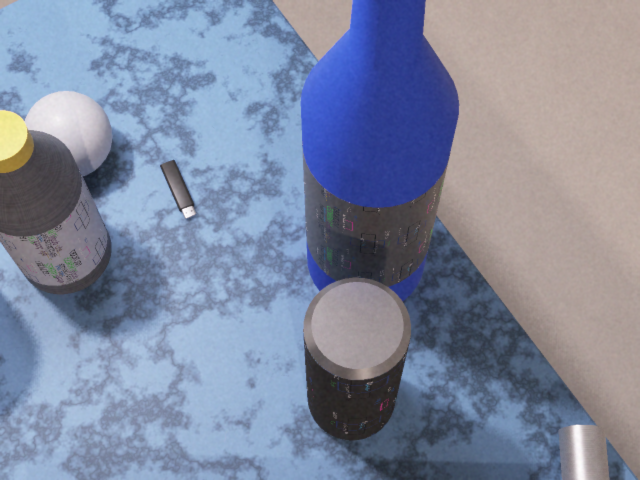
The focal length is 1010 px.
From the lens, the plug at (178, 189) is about 26.4 inches away.
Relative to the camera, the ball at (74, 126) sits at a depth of 25.0 inches.
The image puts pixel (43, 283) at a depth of 24.8 inches.
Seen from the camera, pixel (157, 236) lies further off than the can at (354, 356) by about 6.9 inches.
